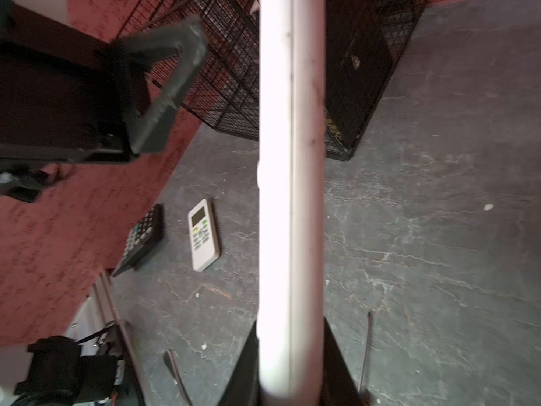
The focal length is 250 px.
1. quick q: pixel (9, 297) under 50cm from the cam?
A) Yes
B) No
B
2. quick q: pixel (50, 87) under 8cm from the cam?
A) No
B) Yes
A
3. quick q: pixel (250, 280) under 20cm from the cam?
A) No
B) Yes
A
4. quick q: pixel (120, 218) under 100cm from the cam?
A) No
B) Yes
B
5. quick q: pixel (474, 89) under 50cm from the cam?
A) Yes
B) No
A
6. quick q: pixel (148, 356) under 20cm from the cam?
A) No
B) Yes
A
